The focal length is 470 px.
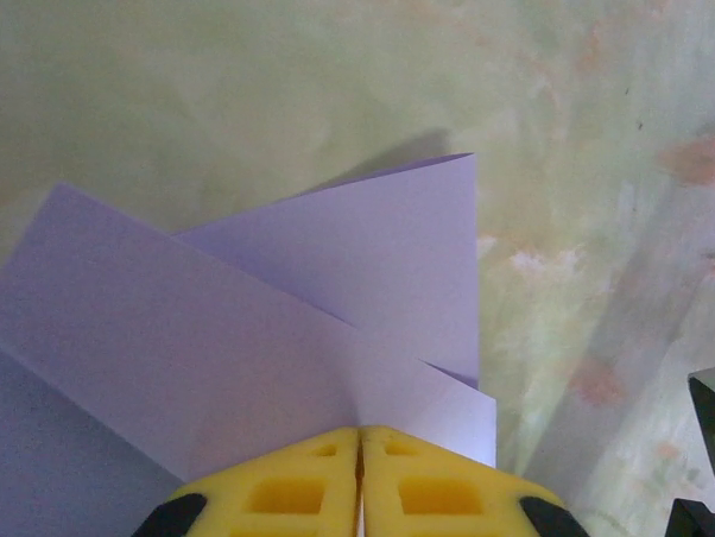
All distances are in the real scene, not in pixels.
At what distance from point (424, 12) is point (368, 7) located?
0.01 meters

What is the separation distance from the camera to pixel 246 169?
6.8cm

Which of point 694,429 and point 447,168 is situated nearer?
point 447,168

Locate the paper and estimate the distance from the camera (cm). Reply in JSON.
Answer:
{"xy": [271, 333], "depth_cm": 7.2}

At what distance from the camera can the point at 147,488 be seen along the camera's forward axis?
0.07 metres

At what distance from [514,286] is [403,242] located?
0.155 ft

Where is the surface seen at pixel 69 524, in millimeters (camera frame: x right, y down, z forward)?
(-38, 34, 60)

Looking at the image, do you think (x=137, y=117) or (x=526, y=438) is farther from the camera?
(x=526, y=438)

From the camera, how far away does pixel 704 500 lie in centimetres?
36.8

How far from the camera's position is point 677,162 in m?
0.18

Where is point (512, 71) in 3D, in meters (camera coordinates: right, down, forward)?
(0.034, -0.043, 0.103)

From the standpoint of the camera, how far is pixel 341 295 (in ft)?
0.27

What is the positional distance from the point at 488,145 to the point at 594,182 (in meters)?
0.05

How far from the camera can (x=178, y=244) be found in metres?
0.06

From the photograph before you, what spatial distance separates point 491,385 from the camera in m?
0.12

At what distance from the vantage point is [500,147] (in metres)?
0.10

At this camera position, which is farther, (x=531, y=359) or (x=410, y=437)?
(x=531, y=359)

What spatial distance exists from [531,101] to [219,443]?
0.323 feet
